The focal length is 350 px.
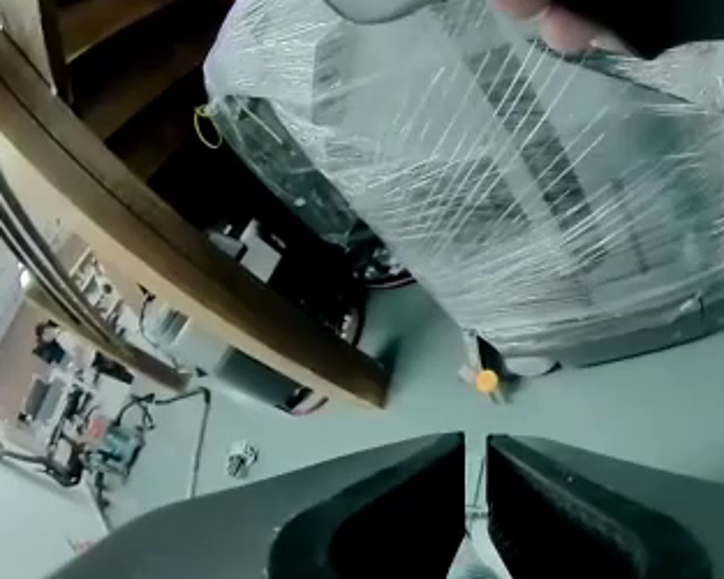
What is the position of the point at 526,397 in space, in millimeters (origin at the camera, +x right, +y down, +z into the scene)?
(506, 357, 1010)

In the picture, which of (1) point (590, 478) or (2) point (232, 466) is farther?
(2) point (232, 466)

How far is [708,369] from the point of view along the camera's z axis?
2.072 ft

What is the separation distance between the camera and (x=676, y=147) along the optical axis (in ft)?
1.182

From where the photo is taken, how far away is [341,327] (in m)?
1.744

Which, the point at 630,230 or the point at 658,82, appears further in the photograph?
the point at 630,230

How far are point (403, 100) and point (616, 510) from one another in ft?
1.640

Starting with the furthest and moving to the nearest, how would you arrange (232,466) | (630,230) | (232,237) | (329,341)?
(232,466), (232,237), (329,341), (630,230)

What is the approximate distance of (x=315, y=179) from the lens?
29.93 inches

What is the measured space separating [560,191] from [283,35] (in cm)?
47.3

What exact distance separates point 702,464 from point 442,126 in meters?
0.992

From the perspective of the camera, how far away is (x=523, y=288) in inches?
26.74

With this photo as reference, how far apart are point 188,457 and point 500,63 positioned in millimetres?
2857

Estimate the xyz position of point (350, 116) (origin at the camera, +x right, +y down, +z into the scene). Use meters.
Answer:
(-0.026, -0.249, 0.491)

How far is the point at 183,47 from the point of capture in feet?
3.954

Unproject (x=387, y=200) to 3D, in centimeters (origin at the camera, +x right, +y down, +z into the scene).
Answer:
(4.1, -15.7, 61.3)

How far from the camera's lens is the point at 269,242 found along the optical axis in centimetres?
156.7

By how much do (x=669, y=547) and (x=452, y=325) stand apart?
54.42 inches

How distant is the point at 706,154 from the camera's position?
1.156 ft

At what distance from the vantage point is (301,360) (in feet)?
3.915

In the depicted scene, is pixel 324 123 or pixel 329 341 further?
pixel 329 341

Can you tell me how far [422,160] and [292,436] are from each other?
61.83 inches

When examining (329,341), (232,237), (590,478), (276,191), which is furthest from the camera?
(232,237)
